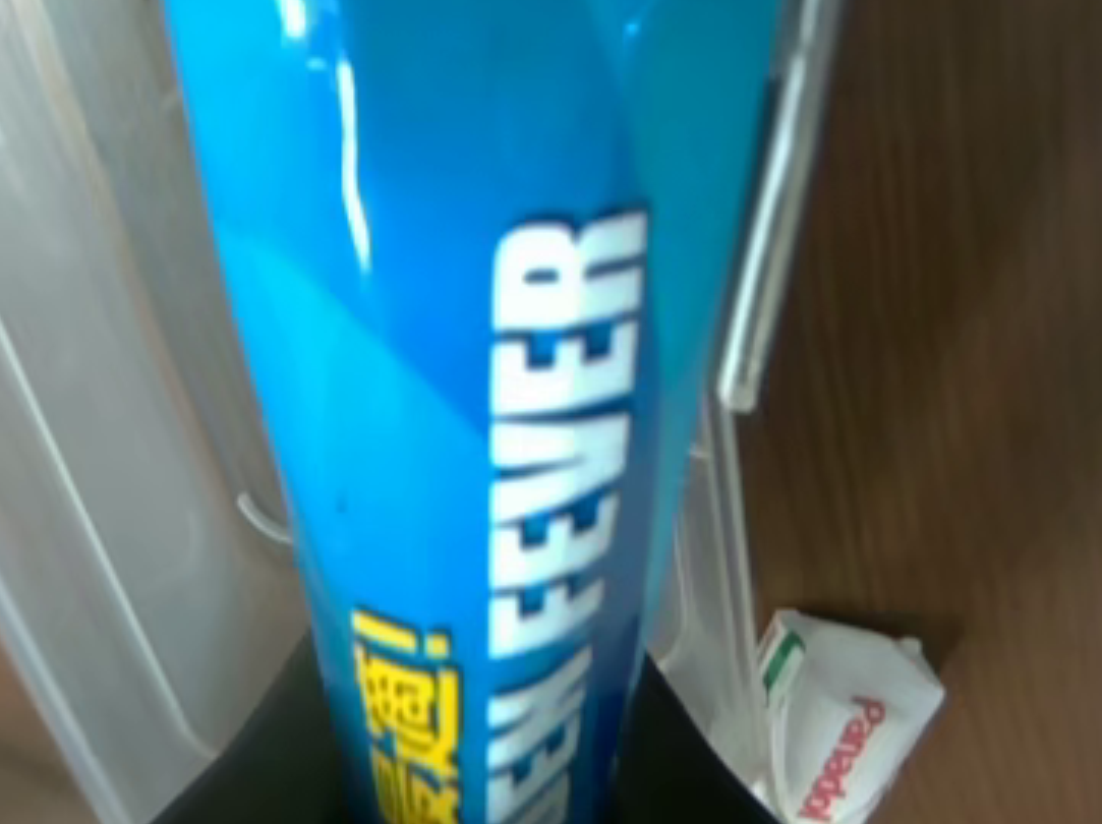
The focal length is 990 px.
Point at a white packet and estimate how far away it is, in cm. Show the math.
Pixel: (853, 688)
Edge pixels: (770, 720), (926, 720)
Apparent size = 926 − 770 = 156 px
Actual size ≈ 4.8 cm
Distance from the camera = focal length × actual size ÷ apparent size = 990 × 4.8 ÷ 156 = 30.5 cm
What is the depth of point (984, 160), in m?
0.26
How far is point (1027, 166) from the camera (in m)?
0.26
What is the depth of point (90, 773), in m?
0.32
